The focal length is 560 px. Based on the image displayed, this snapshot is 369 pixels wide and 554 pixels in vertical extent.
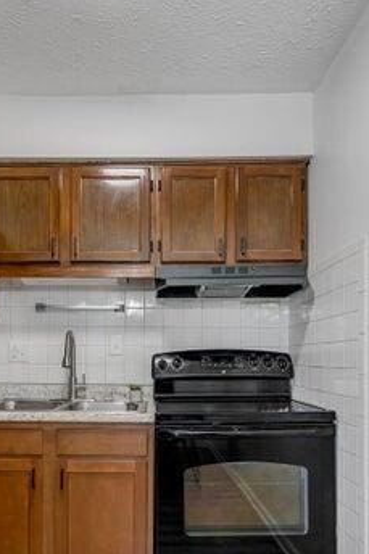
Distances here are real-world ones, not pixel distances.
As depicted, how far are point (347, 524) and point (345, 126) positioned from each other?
5.39ft

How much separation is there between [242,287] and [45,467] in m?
1.28

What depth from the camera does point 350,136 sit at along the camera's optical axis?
2.37m

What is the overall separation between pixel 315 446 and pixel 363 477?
1.01ft

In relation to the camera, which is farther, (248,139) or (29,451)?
(248,139)

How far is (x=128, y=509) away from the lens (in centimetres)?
235

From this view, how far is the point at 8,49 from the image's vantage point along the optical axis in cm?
247

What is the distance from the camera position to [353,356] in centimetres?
222

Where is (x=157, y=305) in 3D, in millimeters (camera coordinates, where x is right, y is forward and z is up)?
(-157, 3109, -163)

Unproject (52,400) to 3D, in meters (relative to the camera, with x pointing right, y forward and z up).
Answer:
(-0.73, 2.97, -0.68)

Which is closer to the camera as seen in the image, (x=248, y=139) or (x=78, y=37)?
(x=78, y=37)

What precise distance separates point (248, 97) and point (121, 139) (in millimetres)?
691

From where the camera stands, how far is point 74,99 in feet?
9.56

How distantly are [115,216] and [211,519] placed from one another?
59.4 inches

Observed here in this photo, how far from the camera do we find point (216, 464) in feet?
7.61

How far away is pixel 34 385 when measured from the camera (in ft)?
9.81

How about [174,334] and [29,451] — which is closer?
[29,451]

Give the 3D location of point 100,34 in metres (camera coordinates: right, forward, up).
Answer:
(-0.35, 2.37, 1.00)

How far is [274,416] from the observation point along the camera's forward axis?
7.74ft

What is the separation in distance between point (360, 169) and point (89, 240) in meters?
1.30

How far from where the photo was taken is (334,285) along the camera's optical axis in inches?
98.1
